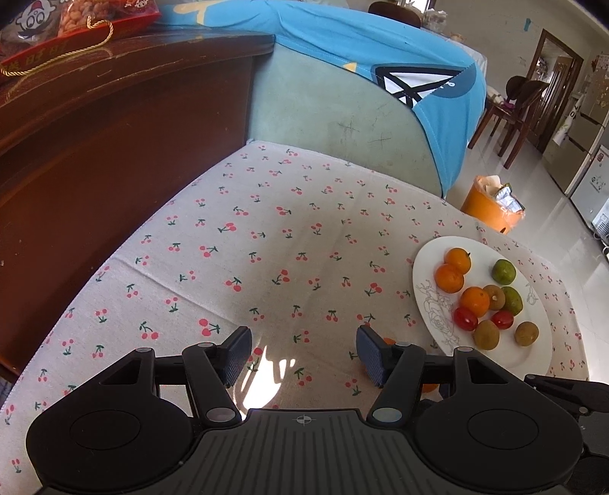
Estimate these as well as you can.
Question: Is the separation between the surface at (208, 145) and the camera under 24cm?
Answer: No.

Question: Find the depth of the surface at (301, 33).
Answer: 28.6cm.

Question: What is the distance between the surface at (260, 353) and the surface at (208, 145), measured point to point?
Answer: 26.0cm.

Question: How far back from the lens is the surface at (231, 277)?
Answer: 23.6cm.

